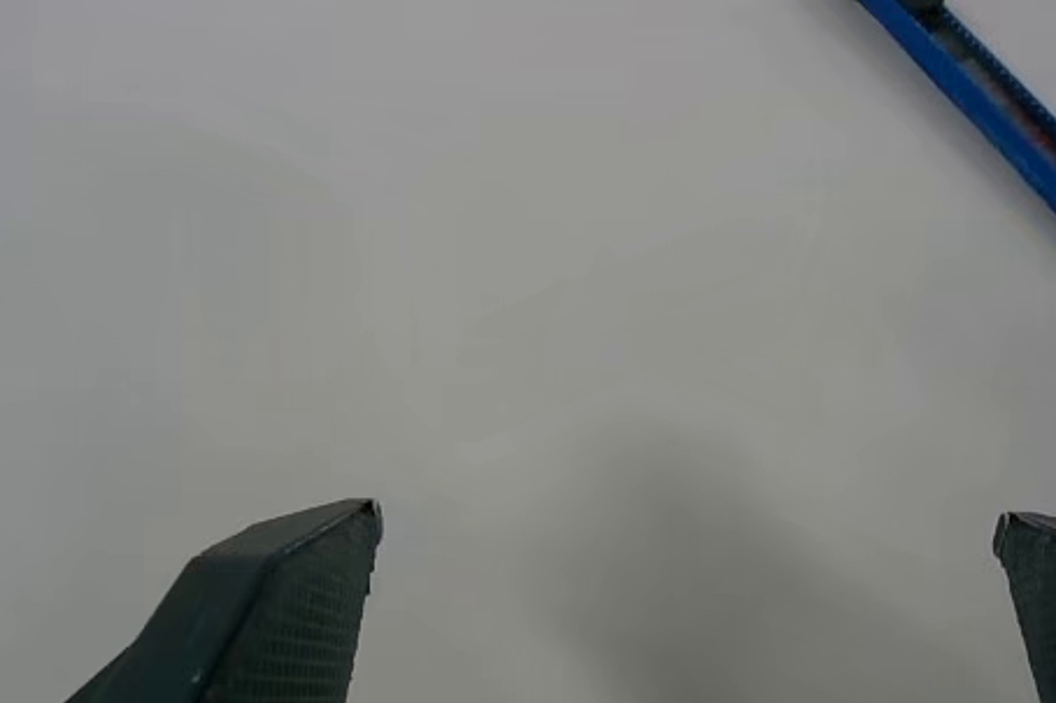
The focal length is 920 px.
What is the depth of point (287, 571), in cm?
7.5
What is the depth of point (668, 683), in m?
0.13
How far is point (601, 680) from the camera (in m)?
0.13
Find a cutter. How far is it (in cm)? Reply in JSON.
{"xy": [994, 94], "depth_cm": 18.2}
